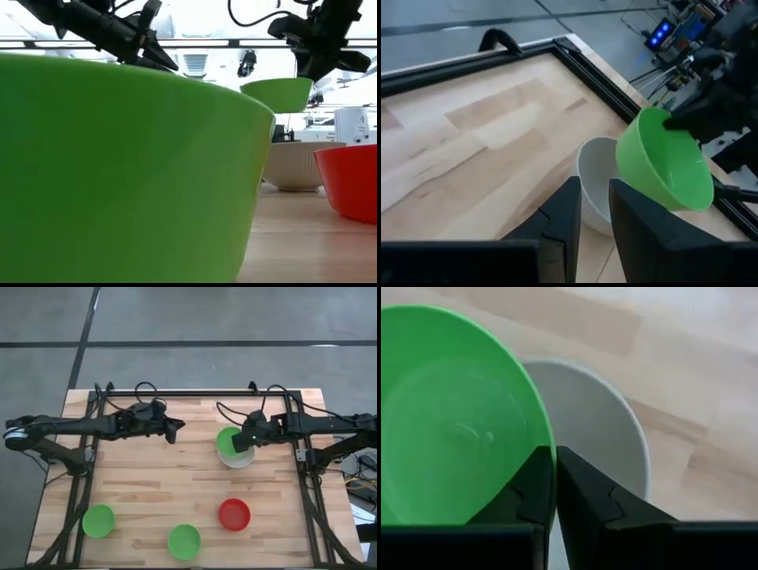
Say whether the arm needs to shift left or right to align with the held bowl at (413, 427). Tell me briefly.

Left for the held bowl at (413, 427).

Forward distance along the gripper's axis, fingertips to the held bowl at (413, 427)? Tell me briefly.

Roughly 4.0 cm.

